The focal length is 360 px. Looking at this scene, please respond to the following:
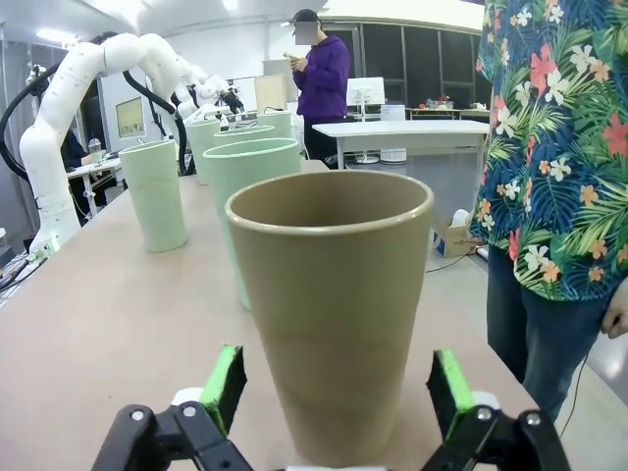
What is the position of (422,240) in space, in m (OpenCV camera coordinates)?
(0.038, -0.002, 0.121)

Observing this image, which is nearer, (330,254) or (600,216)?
(330,254)

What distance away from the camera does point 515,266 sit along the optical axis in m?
0.486

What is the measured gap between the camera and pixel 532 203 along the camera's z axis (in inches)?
17.15

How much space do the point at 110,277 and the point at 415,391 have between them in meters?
0.419

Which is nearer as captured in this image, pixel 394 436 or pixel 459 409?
pixel 459 409

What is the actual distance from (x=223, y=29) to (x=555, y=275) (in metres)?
6.156

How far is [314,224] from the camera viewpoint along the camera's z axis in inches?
7.30

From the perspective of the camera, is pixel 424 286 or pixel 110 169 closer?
pixel 424 286

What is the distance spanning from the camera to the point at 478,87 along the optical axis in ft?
18.949

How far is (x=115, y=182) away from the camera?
2.447 meters

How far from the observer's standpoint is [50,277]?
0.450 meters

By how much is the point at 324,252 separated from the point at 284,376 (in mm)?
73

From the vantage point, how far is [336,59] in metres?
2.093

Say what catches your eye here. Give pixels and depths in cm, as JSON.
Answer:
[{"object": "brown cup", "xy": [335, 305], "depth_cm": 11.6}]

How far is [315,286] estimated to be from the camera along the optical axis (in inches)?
4.46

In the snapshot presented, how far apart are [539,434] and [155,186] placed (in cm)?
49.6

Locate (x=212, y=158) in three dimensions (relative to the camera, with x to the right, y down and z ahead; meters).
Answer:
(-0.083, -0.071, 0.269)
